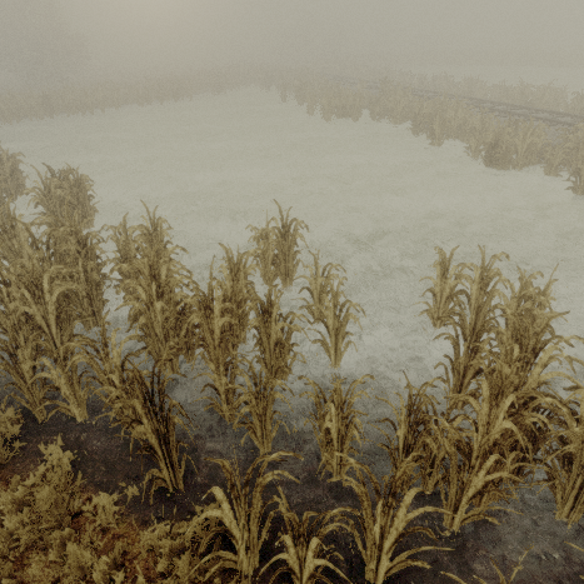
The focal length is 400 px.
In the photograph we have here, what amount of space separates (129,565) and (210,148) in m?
18.0

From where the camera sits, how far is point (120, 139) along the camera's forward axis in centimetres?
2109

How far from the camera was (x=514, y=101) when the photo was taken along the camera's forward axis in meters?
21.8

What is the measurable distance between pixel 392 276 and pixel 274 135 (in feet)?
49.5

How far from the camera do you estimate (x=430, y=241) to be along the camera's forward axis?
995cm

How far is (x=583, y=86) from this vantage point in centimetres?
3346

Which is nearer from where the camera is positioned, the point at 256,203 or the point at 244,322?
the point at 244,322

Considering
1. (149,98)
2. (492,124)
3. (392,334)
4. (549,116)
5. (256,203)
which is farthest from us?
(149,98)

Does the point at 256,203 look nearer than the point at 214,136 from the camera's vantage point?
Yes

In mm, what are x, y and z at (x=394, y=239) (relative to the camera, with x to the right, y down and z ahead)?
(2611, -1382, 10131)

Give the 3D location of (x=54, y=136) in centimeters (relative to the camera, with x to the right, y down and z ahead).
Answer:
(-1353, -890, 2209)

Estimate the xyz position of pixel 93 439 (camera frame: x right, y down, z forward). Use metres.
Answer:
(-2.54, 1.86, 5.27)

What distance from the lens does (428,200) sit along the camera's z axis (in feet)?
40.8

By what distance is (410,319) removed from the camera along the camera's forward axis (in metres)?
7.27

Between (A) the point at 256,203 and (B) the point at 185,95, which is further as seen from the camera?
(B) the point at 185,95

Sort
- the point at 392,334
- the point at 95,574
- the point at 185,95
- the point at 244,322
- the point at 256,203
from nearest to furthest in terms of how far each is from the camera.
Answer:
1. the point at 95,574
2. the point at 244,322
3. the point at 392,334
4. the point at 256,203
5. the point at 185,95

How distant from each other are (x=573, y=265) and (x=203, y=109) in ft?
89.0

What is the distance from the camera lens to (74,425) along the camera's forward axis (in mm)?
5459

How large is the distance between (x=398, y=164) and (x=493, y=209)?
534cm

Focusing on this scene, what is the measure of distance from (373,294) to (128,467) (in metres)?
5.13
